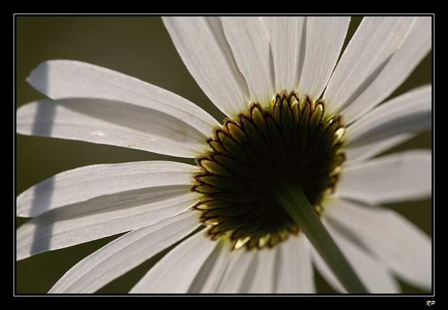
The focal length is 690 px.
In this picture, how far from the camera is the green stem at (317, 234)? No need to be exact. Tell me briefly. Roughly 68 mm from the viewpoint.
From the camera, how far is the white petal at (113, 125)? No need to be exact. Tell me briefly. About 67 mm.
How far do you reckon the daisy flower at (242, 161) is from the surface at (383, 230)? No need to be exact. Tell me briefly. Around 25 mm.
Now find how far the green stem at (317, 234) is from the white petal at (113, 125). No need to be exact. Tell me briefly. I'd say 23 mm.
